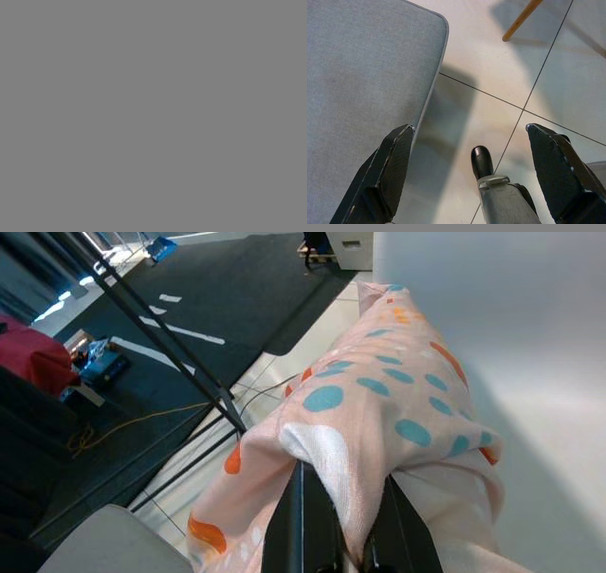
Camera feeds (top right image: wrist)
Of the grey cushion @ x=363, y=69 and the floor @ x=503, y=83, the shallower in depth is the grey cushion.
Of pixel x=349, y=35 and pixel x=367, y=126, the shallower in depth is pixel x=367, y=126.
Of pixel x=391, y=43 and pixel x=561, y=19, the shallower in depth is pixel x=391, y=43.
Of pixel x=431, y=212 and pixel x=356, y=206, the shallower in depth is pixel x=356, y=206.
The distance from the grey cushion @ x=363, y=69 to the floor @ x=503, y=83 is 51 cm.
